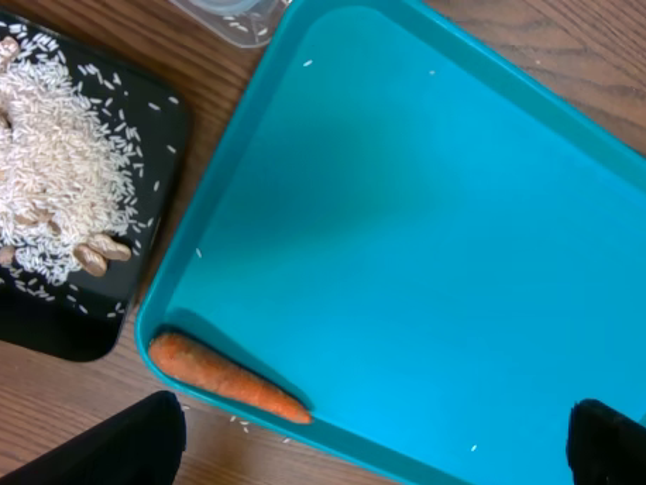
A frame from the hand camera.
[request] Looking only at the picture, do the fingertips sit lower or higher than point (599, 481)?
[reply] Higher
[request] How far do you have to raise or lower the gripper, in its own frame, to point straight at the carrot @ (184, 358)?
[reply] Down by 12.4 cm
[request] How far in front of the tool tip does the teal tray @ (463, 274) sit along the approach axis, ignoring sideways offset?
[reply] About 22.0 cm
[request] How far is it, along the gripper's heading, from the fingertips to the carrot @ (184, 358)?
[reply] About 17.2 cm
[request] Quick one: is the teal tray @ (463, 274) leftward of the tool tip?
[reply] No
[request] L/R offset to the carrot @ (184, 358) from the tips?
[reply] Left by 12.9 cm
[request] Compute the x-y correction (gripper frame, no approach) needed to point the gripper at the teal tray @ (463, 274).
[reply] Right by 6.2 cm / down by 8.6 cm
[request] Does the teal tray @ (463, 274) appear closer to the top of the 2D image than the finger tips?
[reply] Yes
